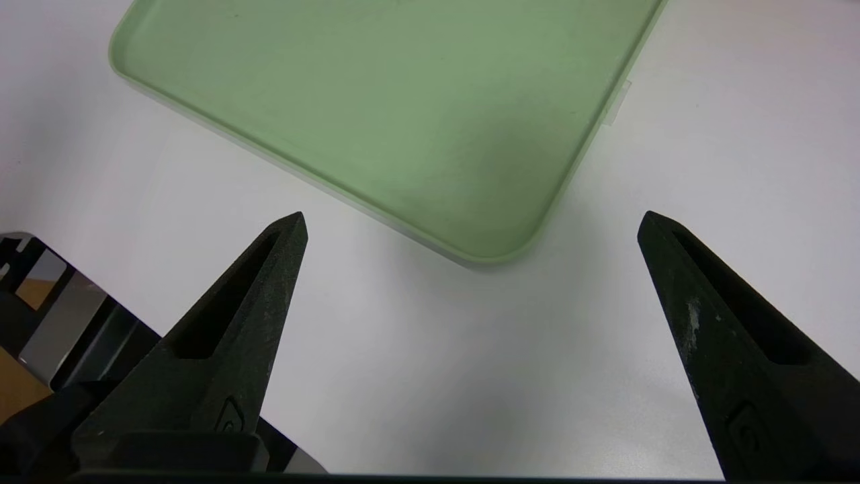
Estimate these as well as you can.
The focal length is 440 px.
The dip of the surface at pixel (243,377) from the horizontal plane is 75°.
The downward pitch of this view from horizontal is 71°.
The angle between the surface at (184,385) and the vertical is 39°.
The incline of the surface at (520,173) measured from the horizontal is 1°.
